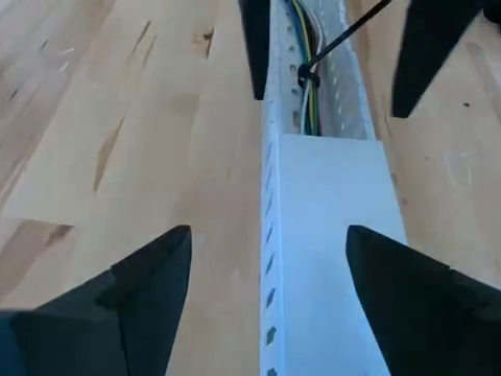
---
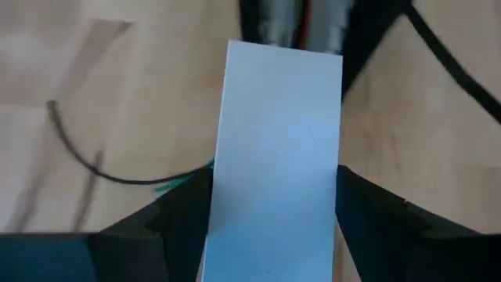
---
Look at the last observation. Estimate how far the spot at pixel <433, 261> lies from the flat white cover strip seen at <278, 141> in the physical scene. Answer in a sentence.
The estimated distance from the spot at pixel <433, 261> to the flat white cover strip seen at <278, 141> is 0.063 m.
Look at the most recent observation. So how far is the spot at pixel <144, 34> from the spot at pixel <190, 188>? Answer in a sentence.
The distance of the spot at pixel <144, 34> from the spot at pixel <190, 188> is about 0.140 m.
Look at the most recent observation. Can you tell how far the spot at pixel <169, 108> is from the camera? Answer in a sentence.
The estimated depth of the spot at pixel <169, 108> from the camera is 0.163 m.
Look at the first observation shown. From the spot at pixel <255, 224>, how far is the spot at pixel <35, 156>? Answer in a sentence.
The direct distance between the spot at pixel <255, 224> and the spot at pixel <35, 156> works out to 0.129 m.
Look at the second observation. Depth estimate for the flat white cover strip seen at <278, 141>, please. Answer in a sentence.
From where the picture was taken, the flat white cover strip seen at <278, 141> is about 0.105 m away.
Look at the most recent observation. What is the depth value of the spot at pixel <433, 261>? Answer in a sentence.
The depth of the spot at pixel <433, 261> is 0.056 m.
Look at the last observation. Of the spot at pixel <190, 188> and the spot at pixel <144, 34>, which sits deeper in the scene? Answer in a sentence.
Between the spot at pixel <190, 188> and the spot at pixel <144, 34>, the object deeper in the scene is the spot at pixel <144, 34>.
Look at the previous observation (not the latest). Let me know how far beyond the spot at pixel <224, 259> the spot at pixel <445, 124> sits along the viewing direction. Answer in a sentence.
The difference in camera distance, the spot at pixel <445, 124> minus the spot at pixel <224, 259>, is 0.077 m.
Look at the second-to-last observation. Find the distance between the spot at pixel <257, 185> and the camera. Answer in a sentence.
The picture puts the spot at pixel <257, 185> at a depth of 0.194 m.
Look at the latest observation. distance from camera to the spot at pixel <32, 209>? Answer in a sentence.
From the look of it, the spot at pixel <32, 209> is 0.146 m from the camera.
